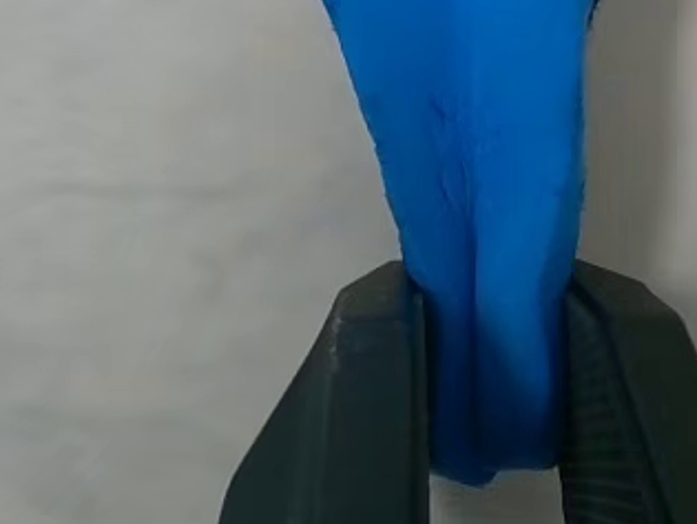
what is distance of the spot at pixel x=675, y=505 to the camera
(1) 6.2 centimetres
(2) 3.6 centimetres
(1) 6.2 centimetres
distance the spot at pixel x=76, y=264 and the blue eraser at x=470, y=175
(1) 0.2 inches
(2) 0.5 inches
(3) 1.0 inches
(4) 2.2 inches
(4) 2.2 inches
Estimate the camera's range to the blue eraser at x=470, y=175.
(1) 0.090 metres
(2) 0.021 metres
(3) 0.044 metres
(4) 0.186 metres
(1) 0.090 metres
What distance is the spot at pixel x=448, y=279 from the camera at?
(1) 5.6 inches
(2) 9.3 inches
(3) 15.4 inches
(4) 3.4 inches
(4) 3.4 inches
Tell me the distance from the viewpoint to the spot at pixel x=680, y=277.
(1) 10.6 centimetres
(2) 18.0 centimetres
(1) 10.6 centimetres
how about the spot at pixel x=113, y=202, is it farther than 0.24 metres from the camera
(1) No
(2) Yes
(1) No
